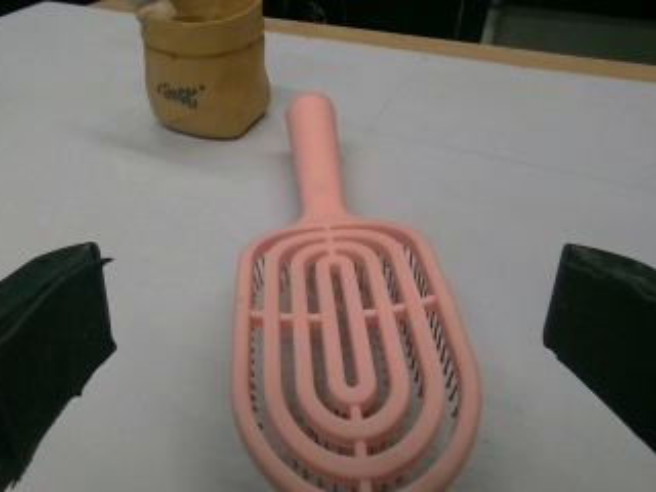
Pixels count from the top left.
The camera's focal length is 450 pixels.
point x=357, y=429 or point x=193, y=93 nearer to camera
point x=357, y=429

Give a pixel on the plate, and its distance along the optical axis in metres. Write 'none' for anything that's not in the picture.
none

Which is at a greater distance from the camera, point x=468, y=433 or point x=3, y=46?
point x=3, y=46

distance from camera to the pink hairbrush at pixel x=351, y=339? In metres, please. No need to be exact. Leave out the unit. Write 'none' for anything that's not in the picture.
0.15

